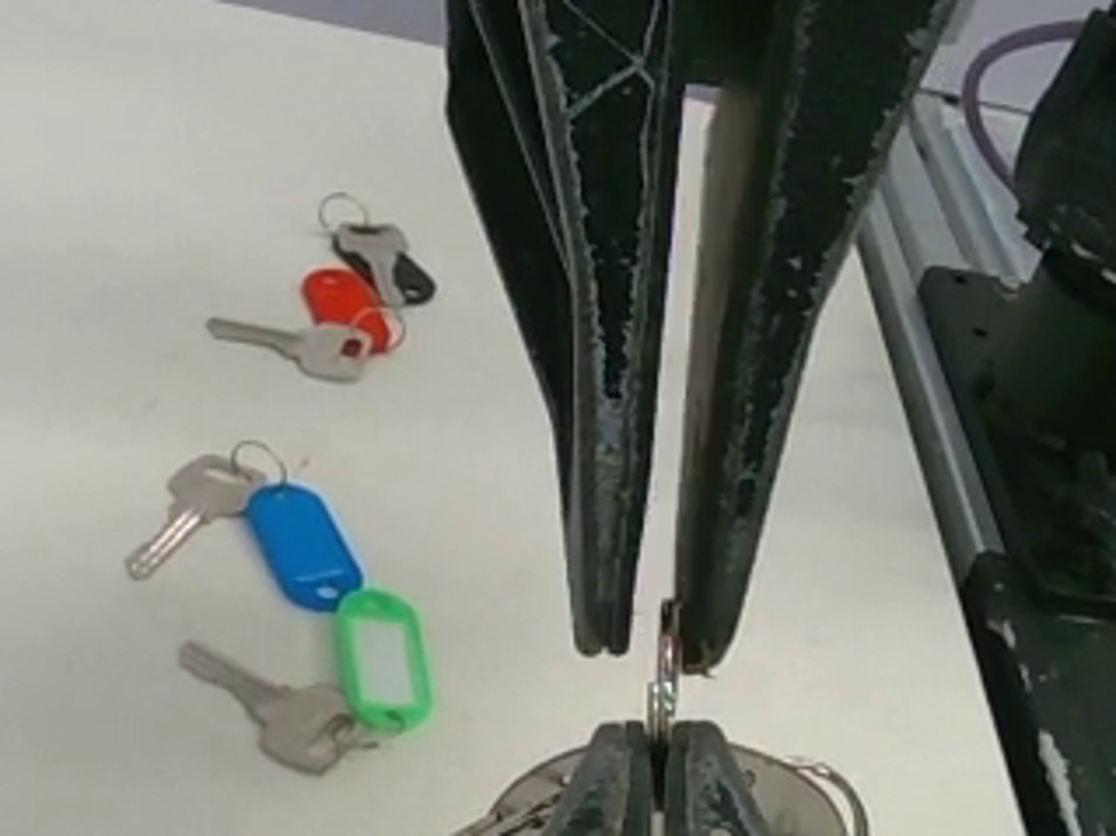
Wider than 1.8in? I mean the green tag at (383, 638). No
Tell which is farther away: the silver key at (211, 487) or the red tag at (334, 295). The red tag
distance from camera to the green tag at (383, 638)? 35.8cm
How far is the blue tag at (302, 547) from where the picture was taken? 37.5cm
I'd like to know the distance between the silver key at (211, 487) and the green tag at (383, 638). 7.5cm
